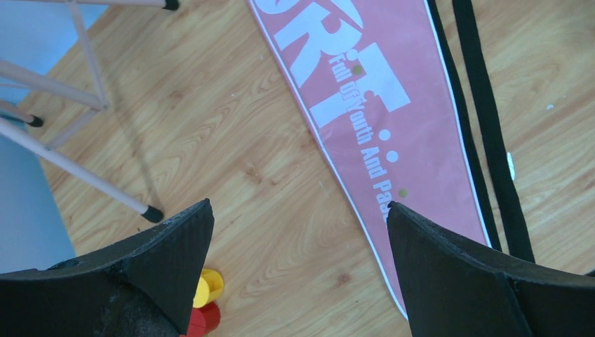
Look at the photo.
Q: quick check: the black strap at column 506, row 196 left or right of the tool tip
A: Right
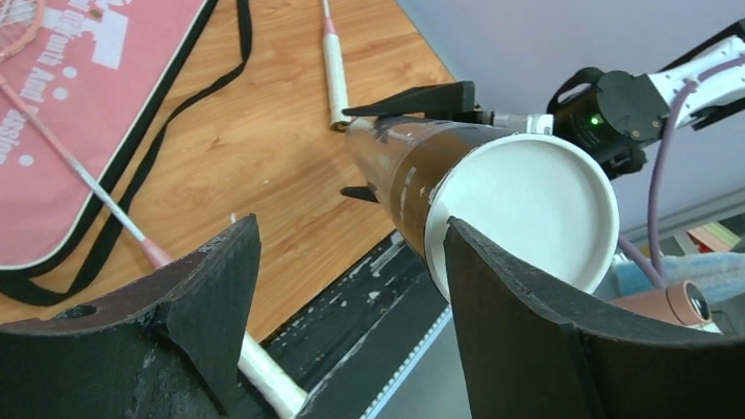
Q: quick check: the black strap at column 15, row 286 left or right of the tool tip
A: Left
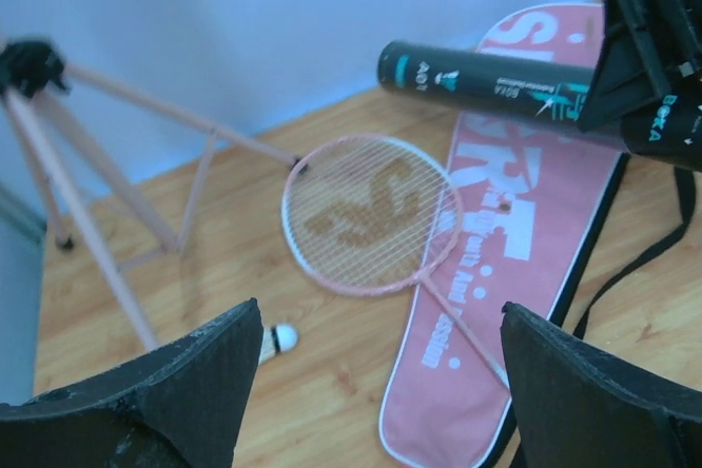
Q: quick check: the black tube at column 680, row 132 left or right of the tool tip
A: Right
